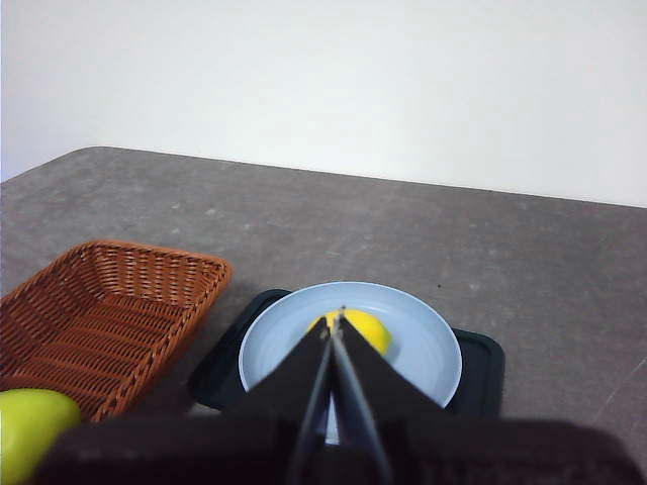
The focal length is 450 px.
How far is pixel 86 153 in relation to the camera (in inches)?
37.37

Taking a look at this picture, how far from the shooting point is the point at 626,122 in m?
0.643

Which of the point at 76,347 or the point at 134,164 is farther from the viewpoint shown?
the point at 134,164

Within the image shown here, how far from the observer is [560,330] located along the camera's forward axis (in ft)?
1.539

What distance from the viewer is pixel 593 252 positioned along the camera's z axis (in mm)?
589

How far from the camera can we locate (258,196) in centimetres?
75.2

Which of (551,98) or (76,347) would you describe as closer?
(76,347)

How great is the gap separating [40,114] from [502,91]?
935 millimetres

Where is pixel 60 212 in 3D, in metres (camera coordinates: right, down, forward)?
(-0.424, -0.044, 0.716)

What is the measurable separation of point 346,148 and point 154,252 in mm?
415

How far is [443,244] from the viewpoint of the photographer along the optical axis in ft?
2.021

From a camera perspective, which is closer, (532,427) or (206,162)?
(532,427)

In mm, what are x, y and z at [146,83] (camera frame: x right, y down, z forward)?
(-352, -300, 869)

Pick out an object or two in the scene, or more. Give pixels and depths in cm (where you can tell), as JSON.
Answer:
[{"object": "plate", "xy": [426, 348], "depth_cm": 43.3}, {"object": "basket", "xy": [110, 302], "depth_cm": 50.8}, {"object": "lemon", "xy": [365, 330]}]

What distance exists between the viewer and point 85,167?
2.889 feet

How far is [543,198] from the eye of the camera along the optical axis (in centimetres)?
72.0

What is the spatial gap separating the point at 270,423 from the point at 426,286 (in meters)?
0.496

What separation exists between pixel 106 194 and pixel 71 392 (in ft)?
1.481
